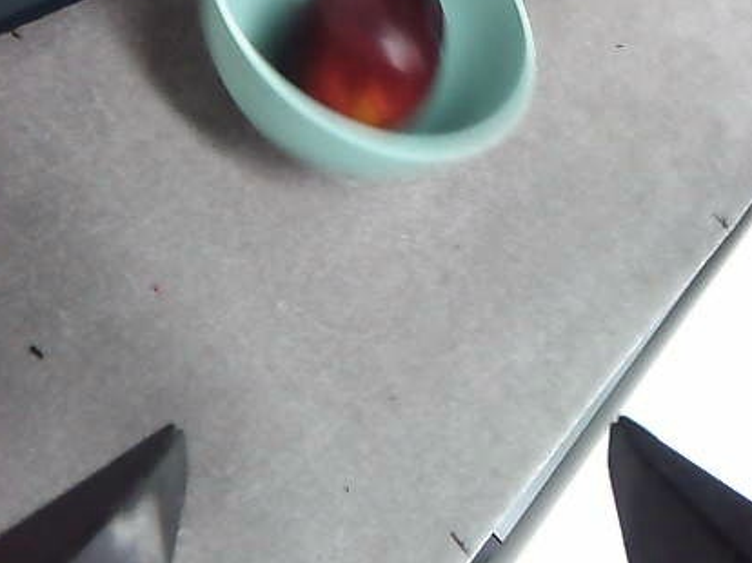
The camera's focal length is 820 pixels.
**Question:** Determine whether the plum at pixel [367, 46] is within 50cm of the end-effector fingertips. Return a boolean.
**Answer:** True

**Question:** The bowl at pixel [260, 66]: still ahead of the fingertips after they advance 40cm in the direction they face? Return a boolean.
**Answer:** False

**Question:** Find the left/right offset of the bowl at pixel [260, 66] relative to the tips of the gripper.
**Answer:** Estimate: 4.6cm left.

